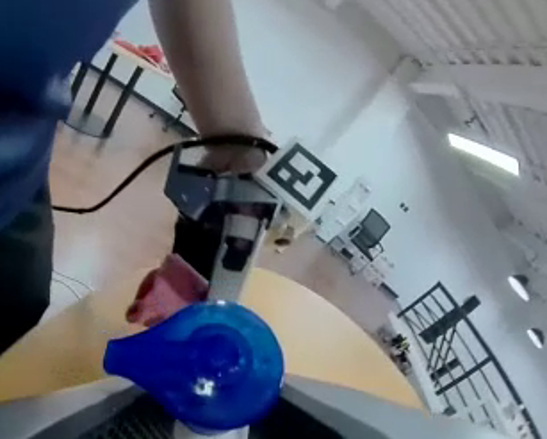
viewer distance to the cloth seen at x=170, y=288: 0.2 meters
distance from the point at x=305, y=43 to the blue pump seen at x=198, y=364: 4.3 meters
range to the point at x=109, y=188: 1.7 meters
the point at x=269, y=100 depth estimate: 3.8 meters
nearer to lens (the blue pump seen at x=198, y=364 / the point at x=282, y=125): The blue pump seen at x=198, y=364
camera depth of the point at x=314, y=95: 3.8 meters
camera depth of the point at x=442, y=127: 4.1 meters
